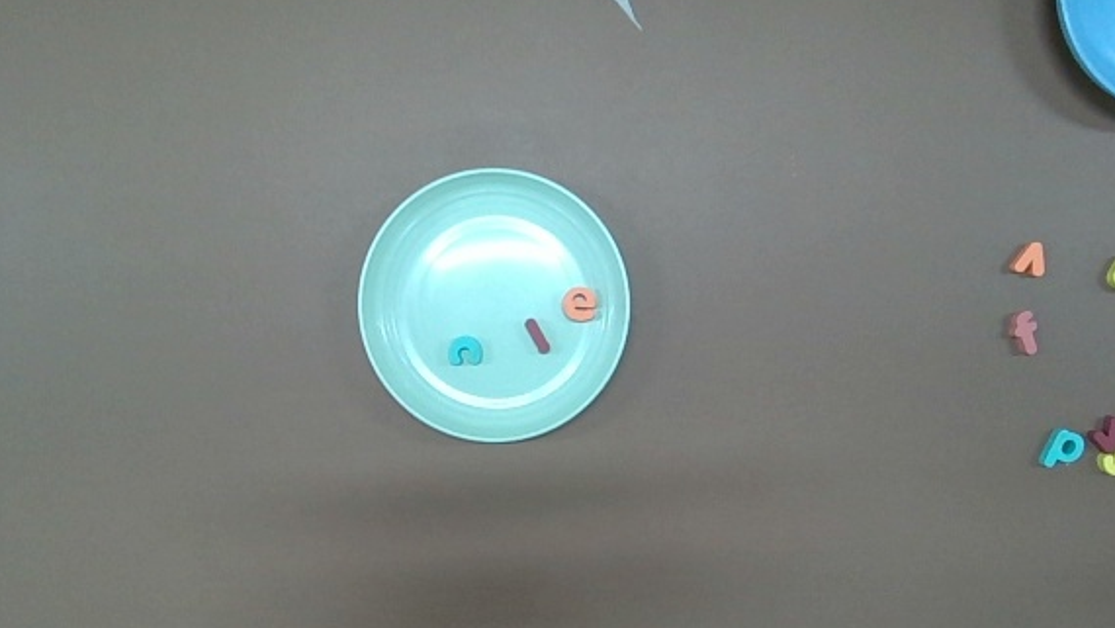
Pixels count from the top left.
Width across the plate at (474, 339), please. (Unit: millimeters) I'd say 197 millimeters.
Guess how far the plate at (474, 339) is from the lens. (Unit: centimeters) It's about 57.3 centimeters away.
